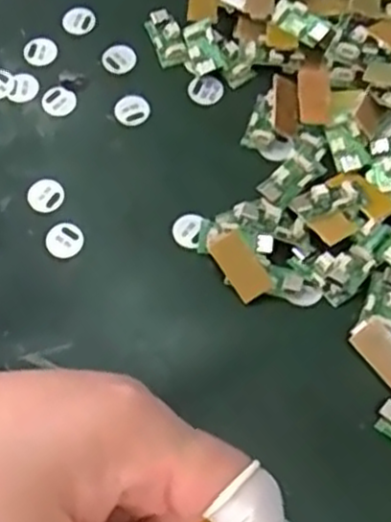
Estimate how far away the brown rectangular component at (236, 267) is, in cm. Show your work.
Endpoints: (220, 234), (260, 295)
Real span ≈ 3.2 cm
Apparent span = √((260 - 220)² + (295 - 234)²) = 73 px
Focal length ≈ 750 px
Distance from the camera = focal length · real span / apparent span = 750 · 3.2 / 73 = 32.9 cm
